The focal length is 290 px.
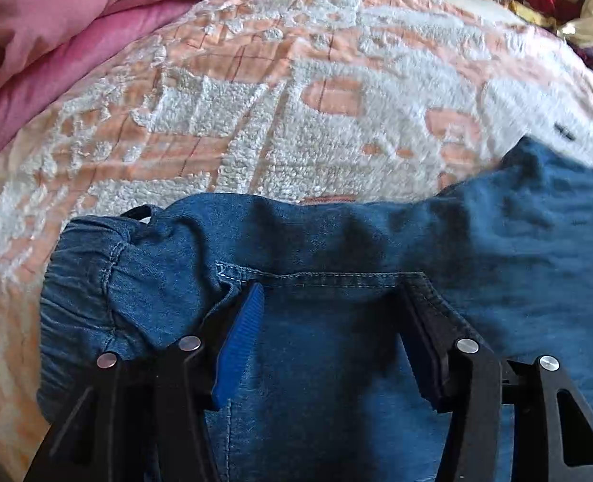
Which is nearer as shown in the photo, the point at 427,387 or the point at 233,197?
the point at 427,387

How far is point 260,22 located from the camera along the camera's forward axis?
0.286 metres

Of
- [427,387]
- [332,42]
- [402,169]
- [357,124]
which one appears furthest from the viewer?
[332,42]

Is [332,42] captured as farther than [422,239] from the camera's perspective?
Yes

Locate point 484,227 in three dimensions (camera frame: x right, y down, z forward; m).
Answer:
(0.089, -0.005, 0.118)

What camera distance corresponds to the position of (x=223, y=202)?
0.422 ft

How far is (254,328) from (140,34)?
1.748 ft

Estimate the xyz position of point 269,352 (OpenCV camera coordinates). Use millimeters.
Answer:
(-11, 43, 108)

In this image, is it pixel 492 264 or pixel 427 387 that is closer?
pixel 427 387

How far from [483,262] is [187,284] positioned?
12.9 centimetres

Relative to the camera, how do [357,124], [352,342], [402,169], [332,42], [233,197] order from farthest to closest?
[332,42]
[357,124]
[402,169]
[233,197]
[352,342]

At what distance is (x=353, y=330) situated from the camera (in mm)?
110

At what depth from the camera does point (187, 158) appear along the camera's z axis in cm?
17.5

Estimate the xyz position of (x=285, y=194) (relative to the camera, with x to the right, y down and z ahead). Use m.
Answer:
(-0.006, -0.025, 0.155)

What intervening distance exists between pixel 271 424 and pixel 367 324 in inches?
2.13

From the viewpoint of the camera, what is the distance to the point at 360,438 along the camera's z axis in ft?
0.285

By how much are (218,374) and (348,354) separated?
0.179 feet

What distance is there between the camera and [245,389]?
0.329ft

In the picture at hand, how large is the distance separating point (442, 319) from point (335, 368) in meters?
0.045

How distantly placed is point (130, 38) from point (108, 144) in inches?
13.18

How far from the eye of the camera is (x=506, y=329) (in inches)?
3.83

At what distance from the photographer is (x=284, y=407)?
96 mm

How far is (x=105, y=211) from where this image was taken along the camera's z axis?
0.519 feet
